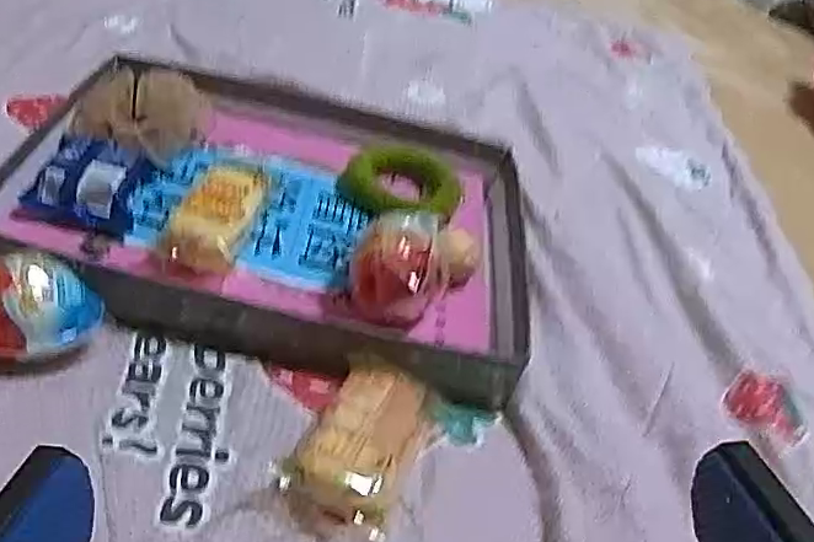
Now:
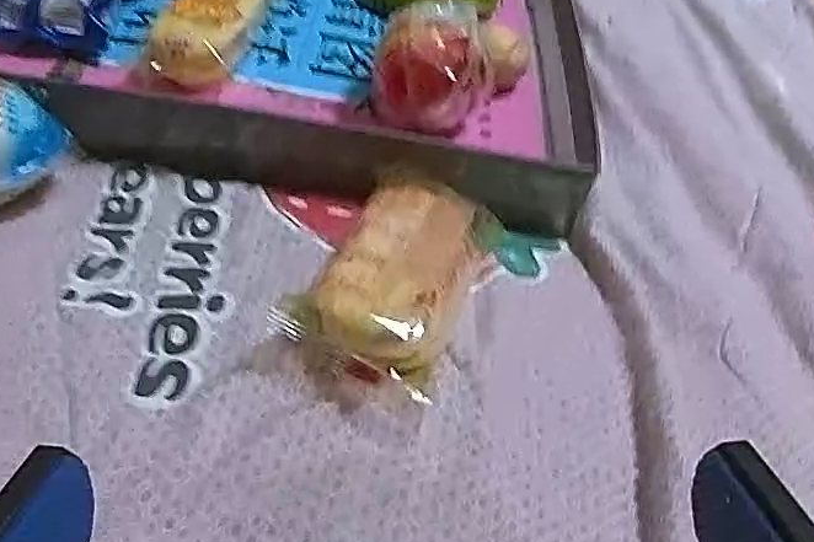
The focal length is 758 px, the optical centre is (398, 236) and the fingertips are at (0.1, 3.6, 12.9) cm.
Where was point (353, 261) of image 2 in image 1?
[329, 432]
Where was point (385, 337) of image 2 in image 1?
[351, 491]
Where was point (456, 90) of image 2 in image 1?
[416, 293]
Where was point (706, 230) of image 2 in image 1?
[620, 405]
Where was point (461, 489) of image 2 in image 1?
out of view
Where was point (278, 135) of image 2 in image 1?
[271, 322]
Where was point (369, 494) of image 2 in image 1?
out of view
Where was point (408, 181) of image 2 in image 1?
[374, 367]
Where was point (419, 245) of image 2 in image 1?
[381, 419]
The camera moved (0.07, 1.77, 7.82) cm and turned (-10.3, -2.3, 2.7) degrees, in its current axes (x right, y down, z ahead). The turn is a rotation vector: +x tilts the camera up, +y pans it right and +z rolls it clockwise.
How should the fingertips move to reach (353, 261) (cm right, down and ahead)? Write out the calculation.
Same point in image 1: (329, 432)
Lens distortion: too large to triangulate
Depth by eye: about 23.7 cm
Right of the camera = (x - centre x) * depth / focal length = (353 - 398) * 23.7 / 758 = -1.4 cm
Down from the camera = (y - centre y) * depth / focal length = (261 - 236) * 23.7 / 758 = 0.8 cm
Offset = (right, down, depth) - fingertips = (-1.4, 0.8, 23.7) - (0.1, 3.6, 12.9) = (-1.5, -2.8, 10.8) cm
Between the fingers? no
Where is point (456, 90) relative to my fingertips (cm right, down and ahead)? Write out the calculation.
Same point in image 1: (416, 293)
Lens distortion: small
Without the rotation = (416, 293) rotated by (10.3, 2.3, -2.7) degrees = (446, 155)
Shift in y = 155 - 90 = 65 px
Pixels from centre = 155 - 236 = -81 px
Depth = (focal length * move down - pixels from centre * move ahead) / shift = (758 * 1.77 - (-81) * 7.82) / 65 = (1341.66 - (-633.42)) / 65 = 1975.08 / 65 = 30.4 cm
Right of the camera = (x - centre x) * depth / focal length = (456 - 398) * 30.4 / 758 = 2.3 cm
Down from the camera = (y - centre y) * depth / focal length = (90 - 236) * 30.4 / 758 = -5.9 cm
Offset = (right, down, depth) - fingertips = (2.3, -5.9, 30.4) - (0.1, 3.6, 12.9) = (2.2, -9.5, 17.5) cm
Between the fingers? no
